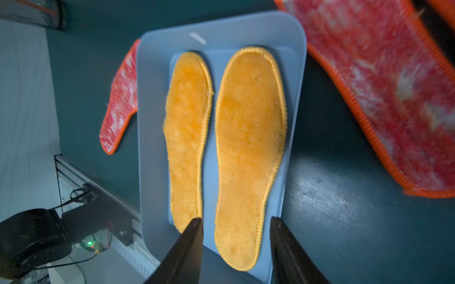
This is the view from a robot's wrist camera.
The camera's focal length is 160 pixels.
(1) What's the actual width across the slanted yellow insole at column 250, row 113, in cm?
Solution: 7.0 cm
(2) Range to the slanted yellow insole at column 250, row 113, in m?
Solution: 0.158 m
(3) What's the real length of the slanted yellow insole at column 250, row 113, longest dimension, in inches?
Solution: 8.9 in
